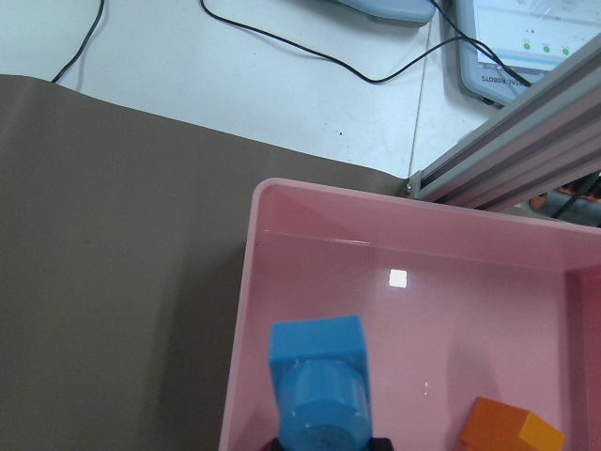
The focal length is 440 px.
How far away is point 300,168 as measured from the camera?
1.254 feet

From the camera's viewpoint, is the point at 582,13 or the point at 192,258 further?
the point at 582,13

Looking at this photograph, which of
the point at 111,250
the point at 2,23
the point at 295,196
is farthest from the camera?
the point at 2,23

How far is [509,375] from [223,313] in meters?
0.246

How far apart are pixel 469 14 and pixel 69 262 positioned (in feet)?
1.763

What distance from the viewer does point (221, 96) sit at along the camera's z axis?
50.5 centimetres

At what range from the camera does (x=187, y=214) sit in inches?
13.91

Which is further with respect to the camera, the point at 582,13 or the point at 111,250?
the point at 582,13

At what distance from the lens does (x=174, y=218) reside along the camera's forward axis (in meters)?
0.351

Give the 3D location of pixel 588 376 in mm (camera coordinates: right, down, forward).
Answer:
(252, 130, 380)

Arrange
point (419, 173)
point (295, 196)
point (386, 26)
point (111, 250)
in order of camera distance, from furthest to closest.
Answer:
point (386, 26), point (419, 173), point (111, 250), point (295, 196)

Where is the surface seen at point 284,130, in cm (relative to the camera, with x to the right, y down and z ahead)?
(-2.0, -11.4, 50.8)

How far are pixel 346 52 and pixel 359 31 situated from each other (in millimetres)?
37

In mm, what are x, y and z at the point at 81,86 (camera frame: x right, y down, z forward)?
(-241, -155, 478)

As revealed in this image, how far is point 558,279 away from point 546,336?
55 mm

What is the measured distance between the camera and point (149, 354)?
0.324 m

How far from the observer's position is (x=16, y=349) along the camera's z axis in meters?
0.309

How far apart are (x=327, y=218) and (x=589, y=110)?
0.171m

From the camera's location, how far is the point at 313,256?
362 millimetres

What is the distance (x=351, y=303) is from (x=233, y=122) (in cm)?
25.9

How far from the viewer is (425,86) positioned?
0.554m

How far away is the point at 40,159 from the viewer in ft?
1.130
